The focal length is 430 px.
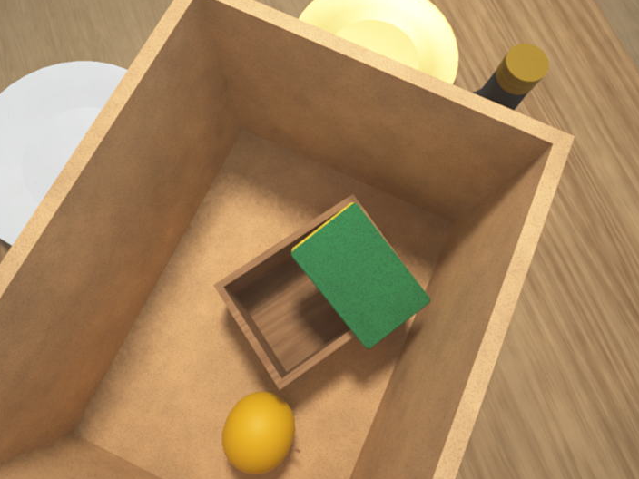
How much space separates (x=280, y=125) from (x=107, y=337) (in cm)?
27.8

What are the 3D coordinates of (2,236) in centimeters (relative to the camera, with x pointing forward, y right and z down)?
(47.2, -34.2, -0.4)

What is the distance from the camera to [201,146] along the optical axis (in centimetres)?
43.6

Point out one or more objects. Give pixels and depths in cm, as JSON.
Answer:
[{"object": "sponge", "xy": [360, 275], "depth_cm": 38.2}]

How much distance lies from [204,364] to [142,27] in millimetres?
1293

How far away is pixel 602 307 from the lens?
1.609 feet

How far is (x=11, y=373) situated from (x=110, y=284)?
0.326ft

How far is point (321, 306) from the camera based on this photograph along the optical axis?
479mm

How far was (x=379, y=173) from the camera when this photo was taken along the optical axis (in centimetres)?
46.8

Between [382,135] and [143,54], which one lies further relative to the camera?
[382,135]

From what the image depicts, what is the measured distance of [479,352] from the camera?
10.35 inches

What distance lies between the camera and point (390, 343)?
475mm

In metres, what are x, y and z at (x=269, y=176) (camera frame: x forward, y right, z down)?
(0.513, -0.060, -0.075)

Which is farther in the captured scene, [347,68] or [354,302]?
[354,302]

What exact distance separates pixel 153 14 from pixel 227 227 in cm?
121.1

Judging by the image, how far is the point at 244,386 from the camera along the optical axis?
1.518 ft

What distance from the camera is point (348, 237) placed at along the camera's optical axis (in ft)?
1.240

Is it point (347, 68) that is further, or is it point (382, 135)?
point (382, 135)
